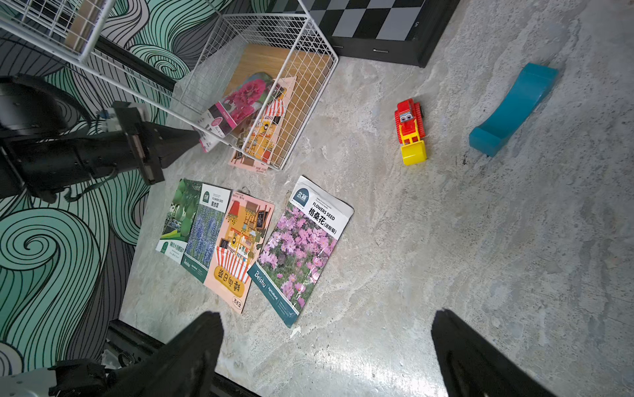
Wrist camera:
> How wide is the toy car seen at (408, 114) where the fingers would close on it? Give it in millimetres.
Probably around 30mm.
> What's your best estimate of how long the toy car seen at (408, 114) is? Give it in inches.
2.7in.
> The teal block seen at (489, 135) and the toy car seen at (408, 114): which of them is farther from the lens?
It's the toy car.
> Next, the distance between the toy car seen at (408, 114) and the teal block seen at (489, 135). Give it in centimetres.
Somewhere around 8.1cm.
